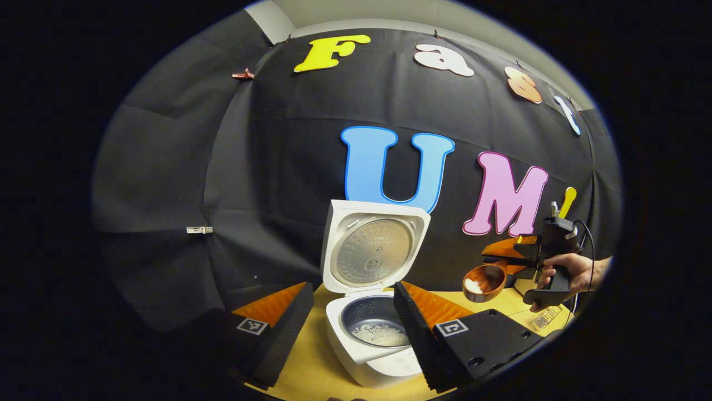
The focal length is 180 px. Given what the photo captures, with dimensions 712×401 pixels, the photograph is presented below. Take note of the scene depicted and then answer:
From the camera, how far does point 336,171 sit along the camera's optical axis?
1.707 ft

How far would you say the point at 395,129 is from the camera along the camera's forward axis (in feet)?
1.516

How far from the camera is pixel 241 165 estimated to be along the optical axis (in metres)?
0.539

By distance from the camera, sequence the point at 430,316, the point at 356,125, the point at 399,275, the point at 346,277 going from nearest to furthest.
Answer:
1. the point at 430,316
2. the point at 346,277
3. the point at 399,275
4. the point at 356,125

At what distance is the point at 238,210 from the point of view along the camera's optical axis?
21.92 inches

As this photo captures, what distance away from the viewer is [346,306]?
33.4 centimetres

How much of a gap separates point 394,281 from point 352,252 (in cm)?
18.4

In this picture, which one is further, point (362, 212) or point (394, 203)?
point (394, 203)

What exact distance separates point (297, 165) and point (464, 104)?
589mm

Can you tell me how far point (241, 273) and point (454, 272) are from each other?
32.79 inches

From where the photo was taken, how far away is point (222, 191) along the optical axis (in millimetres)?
507

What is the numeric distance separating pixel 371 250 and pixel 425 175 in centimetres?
28.7

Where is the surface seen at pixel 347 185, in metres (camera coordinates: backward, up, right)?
(-0.522, 0.065, -0.021)

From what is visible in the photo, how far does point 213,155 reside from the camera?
456 millimetres

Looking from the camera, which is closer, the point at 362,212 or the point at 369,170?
the point at 362,212

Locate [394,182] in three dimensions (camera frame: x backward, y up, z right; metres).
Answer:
(-0.501, 0.073, 0.116)

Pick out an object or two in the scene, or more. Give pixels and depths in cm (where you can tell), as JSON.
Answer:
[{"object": "table", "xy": [311, 367]}, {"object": "open cooker", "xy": [371, 312], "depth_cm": 39.3}, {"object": "spoon", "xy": [485, 280]}]

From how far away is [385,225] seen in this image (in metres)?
0.356
